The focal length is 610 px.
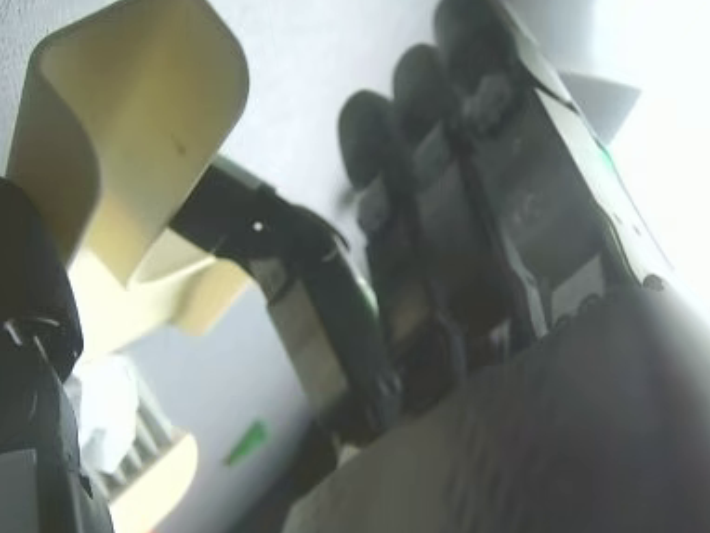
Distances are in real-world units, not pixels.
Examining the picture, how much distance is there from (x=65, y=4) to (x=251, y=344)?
271 mm

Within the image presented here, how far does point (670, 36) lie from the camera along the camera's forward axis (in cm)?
29.4

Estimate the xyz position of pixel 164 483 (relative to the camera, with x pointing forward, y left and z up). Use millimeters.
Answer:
(315, 96, -110)

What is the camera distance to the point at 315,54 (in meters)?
0.245

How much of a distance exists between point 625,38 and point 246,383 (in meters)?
0.329

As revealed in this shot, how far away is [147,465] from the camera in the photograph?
12.00 inches

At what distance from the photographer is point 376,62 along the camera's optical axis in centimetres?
28.4

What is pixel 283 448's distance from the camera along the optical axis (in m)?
0.695

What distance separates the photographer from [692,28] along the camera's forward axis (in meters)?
0.285

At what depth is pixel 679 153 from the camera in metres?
0.330

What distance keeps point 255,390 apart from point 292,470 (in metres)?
0.382

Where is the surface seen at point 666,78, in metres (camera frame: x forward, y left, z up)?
(0.307, -0.160, 0.097)

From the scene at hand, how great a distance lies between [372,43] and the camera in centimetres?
27.1

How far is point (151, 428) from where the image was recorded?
308 mm

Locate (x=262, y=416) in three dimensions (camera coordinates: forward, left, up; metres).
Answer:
(0.545, 0.081, -0.134)
